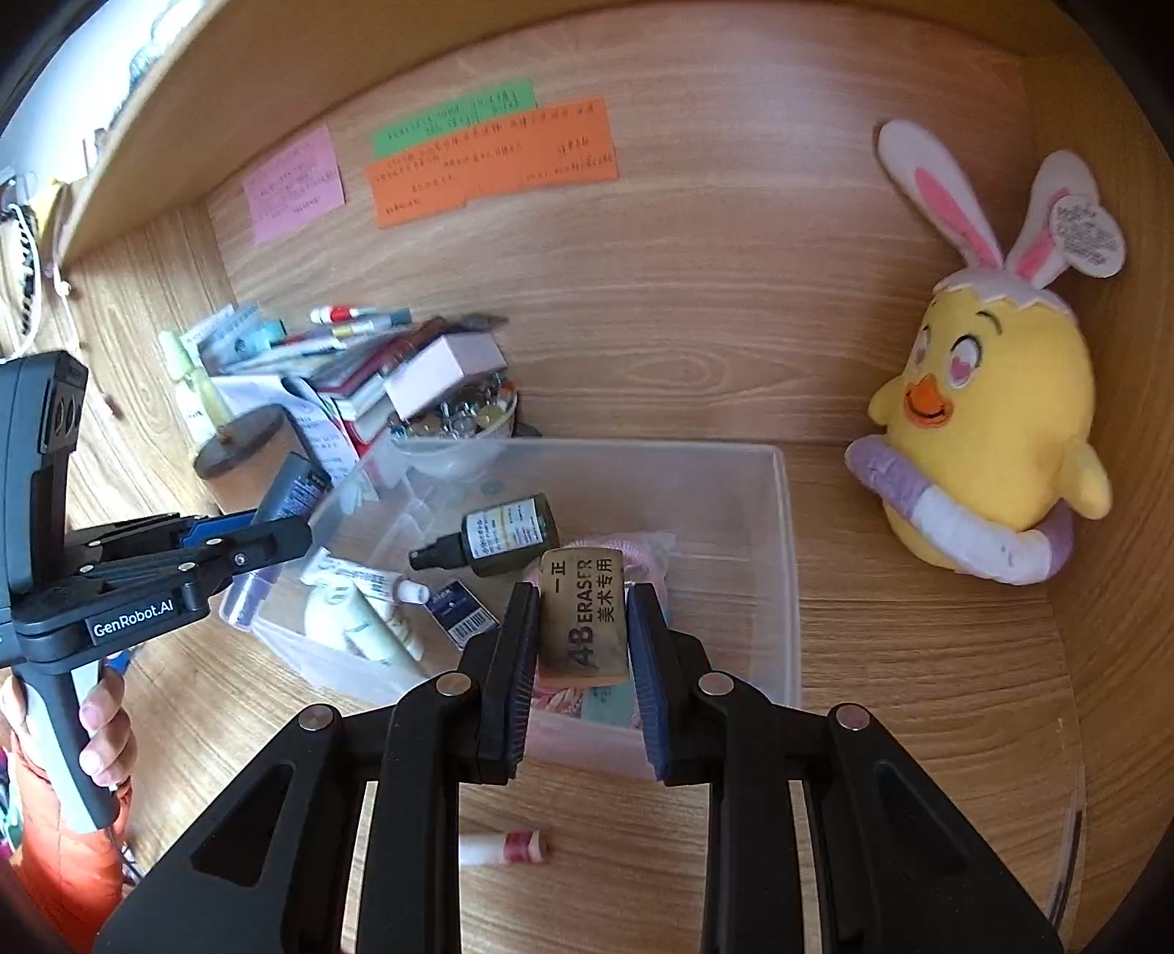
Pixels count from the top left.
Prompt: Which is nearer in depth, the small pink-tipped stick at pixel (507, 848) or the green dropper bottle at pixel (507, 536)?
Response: small pink-tipped stick

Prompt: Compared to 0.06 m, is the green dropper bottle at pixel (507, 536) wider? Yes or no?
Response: No.

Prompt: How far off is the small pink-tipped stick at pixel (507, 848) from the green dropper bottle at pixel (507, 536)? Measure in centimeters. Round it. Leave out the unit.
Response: 17

